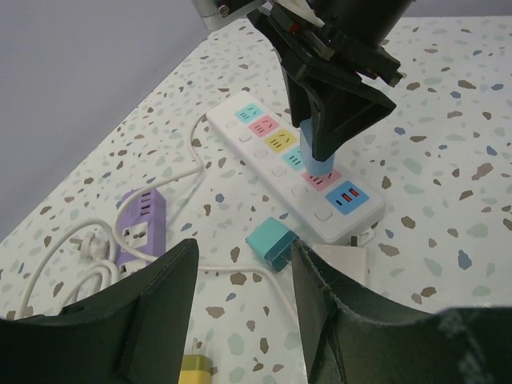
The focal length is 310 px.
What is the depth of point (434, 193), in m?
0.342
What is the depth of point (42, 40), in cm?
47.7
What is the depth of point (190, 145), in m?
0.493
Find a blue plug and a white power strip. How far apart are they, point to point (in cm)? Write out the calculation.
Blue plug: at (270, 240), depth ≈ 32.6 cm
White power strip: at (333, 203), depth ≈ 33.0 cm
Offset in the image plane ≈ 7.6 cm
Depth offset = 33.0 − 32.6 = 0.4 cm
Total distance = √(offset in the image plane² + depth offset²) = √(7.6² + 0.4²) = 7.6 cm
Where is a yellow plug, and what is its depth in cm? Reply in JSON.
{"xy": [196, 366], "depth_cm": 26.8}
